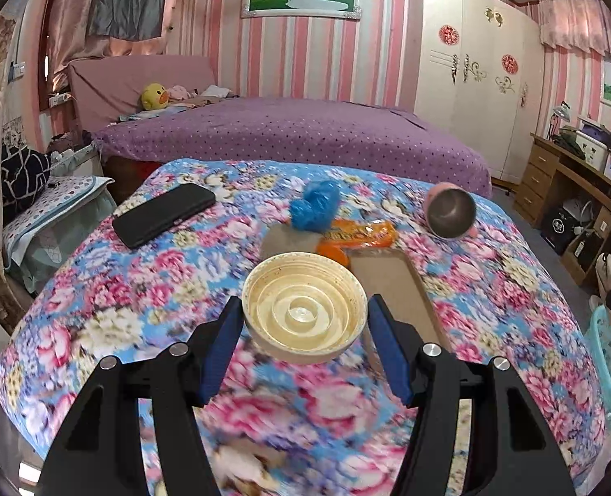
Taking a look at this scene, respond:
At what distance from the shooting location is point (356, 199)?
390 millimetres

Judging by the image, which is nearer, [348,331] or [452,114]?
[348,331]

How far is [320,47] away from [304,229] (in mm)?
2860

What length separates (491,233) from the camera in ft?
1.109

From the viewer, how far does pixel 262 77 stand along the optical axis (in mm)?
2400

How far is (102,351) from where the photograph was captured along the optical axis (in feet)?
0.497

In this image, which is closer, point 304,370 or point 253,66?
point 304,370

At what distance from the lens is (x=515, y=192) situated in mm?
2071

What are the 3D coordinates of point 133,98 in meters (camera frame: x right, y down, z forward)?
(-1.251, -1.064, 1.283)

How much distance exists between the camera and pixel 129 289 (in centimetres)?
21.6

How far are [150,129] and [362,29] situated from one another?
2.447 meters

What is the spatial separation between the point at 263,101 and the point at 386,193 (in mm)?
1909

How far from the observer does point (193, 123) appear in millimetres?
1006

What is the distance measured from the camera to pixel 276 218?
339 millimetres

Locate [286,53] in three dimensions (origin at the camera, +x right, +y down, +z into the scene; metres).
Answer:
(-0.209, -2.147, 2.203)

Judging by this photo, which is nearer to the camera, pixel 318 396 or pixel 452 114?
pixel 318 396

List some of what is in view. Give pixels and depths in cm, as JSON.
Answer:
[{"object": "floral table", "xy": [99, 305], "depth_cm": 18.8}, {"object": "cream plastic lid", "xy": [304, 307], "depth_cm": 12.5}, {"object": "crumpled blue plastic bag", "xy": [317, 206], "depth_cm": 26.9}, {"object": "tipped pink mug", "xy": [450, 215], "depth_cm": 33.0}, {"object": "orange snack wrapper", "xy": [358, 237], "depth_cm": 31.4}, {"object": "black phone", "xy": [165, 215], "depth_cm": 30.6}]

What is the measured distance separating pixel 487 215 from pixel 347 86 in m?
2.652
